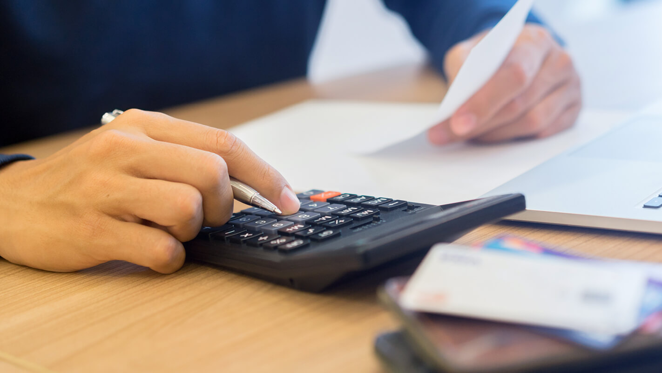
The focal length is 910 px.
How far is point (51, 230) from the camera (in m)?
0.473
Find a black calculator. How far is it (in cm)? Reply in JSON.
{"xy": [338, 235], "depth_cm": 42.8}
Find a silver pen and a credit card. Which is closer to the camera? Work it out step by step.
Silver pen: pixel (237, 184), depth ≈ 47.4 cm
Credit card: pixel (526, 289), depth ≈ 32.1 cm
Depths: 32.1 < 47.4
Closer to the camera: credit card
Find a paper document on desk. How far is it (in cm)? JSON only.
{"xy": [405, 162], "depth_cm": 61.3}
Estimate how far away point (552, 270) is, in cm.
32.4
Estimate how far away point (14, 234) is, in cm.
48.9
